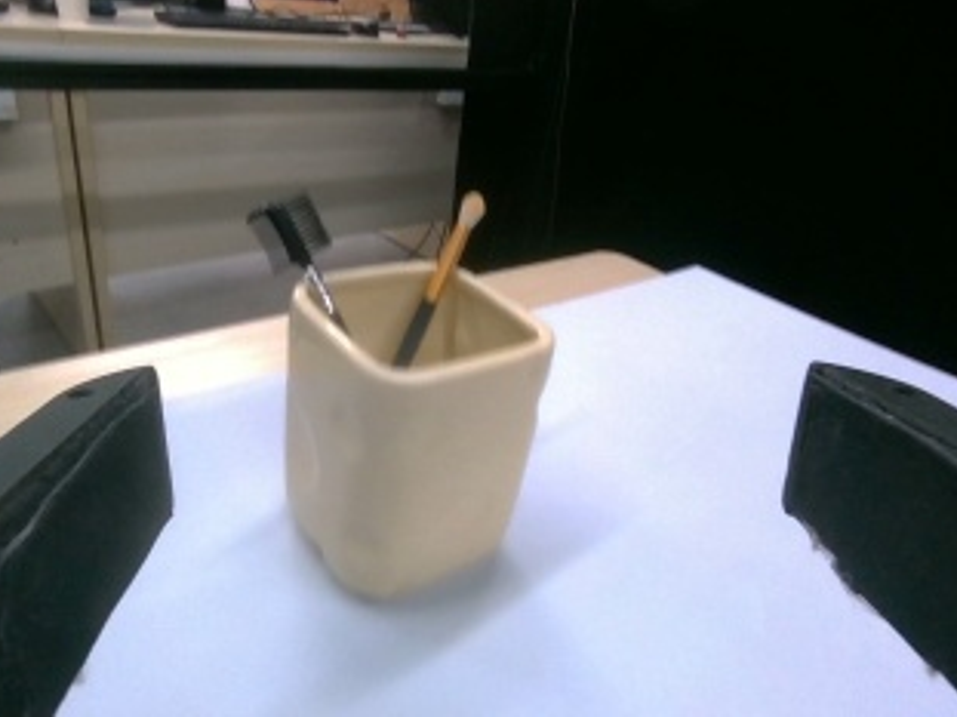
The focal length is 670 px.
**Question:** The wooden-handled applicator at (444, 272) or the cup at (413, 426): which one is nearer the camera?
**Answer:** cup

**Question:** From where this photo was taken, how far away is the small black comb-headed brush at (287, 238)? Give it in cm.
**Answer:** 24.9

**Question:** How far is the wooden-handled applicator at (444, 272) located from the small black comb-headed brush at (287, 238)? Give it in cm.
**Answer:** 7.0

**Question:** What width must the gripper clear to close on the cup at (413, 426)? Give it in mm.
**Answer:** 97

